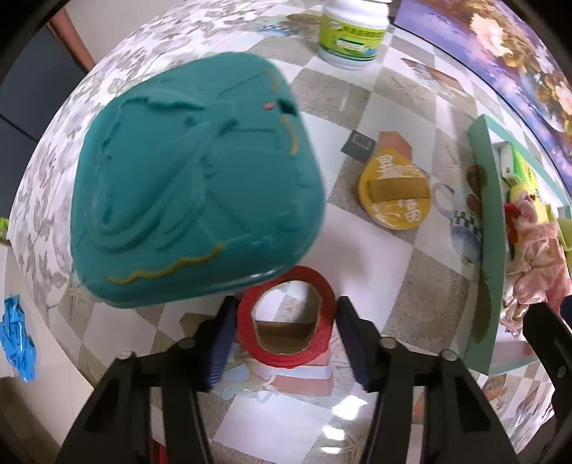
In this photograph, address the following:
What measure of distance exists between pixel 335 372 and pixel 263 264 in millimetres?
110

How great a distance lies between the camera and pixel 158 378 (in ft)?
0.198

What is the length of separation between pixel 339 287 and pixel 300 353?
4.6cm

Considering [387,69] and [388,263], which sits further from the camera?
[387,69]

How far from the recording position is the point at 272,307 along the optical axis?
126mm

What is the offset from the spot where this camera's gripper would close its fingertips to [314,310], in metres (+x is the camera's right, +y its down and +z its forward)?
(0.018, 0.004, -0.005)

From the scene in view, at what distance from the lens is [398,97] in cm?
15.0

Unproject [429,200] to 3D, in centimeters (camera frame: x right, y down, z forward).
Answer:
(9.4, -2.9, 11.8)

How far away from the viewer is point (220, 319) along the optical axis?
9.5 cm

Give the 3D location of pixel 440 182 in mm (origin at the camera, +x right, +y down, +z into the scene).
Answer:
(123, -50, 137)

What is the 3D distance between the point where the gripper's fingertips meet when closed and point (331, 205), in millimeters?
67

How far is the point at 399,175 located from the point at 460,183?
0.262ft

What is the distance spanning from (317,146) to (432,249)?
0.108 metres

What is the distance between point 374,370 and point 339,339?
0.059 metres

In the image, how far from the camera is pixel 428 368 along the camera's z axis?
0.201 ft

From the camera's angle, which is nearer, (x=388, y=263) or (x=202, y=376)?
(x=202, y=376)

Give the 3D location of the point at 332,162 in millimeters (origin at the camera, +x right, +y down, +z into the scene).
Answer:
(32, -56, 138)

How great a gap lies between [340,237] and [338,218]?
0.038 feet

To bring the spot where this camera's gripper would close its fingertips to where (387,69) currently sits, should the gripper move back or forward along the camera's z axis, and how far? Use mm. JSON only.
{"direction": "forward", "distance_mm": 26}

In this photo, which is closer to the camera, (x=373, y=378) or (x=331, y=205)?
(x=373, y=378)

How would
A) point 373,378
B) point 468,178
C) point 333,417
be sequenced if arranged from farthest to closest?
point 468,178
point 333,417
point 373,378

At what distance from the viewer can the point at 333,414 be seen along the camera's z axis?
113 mm

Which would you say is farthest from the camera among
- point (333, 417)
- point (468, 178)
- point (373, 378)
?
point (468, 178)

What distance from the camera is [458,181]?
13.7cm

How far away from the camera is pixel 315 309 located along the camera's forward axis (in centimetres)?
12.6

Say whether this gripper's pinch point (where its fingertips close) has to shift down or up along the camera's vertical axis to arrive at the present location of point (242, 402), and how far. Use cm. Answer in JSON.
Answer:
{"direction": "down", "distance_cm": 6.8}

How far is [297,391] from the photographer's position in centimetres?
11.7
